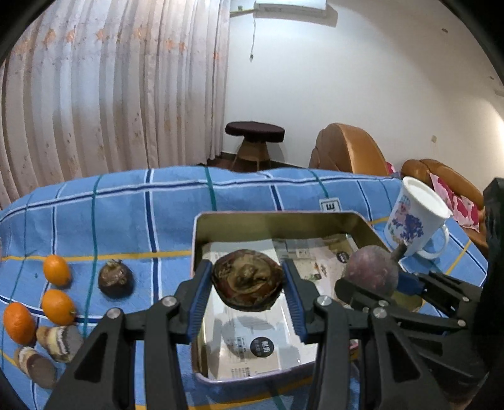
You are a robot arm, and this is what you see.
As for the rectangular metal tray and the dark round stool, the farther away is the dark round stool.
